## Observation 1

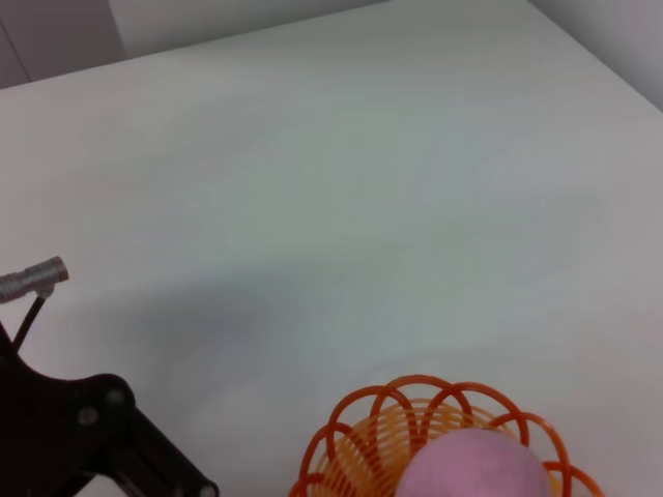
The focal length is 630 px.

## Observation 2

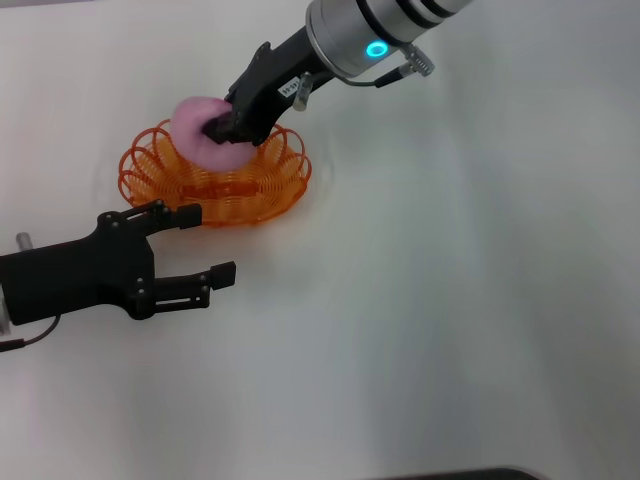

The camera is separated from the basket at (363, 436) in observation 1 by 29 cm.
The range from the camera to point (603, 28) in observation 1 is 55 cm.
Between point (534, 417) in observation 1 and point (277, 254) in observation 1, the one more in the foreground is point (534, 417) in observation 1.
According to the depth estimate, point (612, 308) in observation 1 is 36 cm from the camera.
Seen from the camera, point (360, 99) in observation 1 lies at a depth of 53 cm.
